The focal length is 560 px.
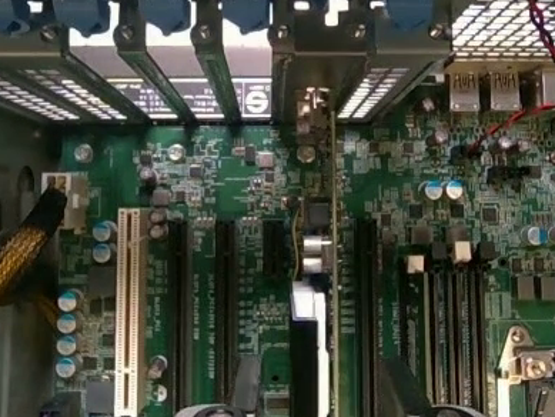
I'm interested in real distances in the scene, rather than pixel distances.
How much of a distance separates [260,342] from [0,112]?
142mm

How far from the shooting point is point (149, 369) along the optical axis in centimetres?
24.5

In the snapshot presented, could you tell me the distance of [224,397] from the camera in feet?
0.82

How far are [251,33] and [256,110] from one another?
8.5cm

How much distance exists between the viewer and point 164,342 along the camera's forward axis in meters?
0.25

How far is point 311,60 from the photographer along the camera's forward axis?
151 mm

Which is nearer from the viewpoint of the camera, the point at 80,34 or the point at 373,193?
the point at 80,34

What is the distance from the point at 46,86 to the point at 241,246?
0.11 meters

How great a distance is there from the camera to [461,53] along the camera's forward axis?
21.5 cm

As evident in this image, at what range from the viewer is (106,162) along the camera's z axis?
25.3 cm

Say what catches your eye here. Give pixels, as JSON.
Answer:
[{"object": "gpu", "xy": [311, 383]}]

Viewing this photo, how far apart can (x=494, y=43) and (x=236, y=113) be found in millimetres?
105

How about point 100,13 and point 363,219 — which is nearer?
point 100,13

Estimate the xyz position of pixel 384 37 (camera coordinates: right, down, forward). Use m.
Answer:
(0.028, -0.045, 0.144)

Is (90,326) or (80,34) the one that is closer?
(80,34)

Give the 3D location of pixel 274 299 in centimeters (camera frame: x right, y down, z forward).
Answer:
(-0.1, 4.0, 25.2)

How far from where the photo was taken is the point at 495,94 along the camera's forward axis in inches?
9.43

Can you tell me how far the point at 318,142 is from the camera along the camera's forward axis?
23.9 centimetres
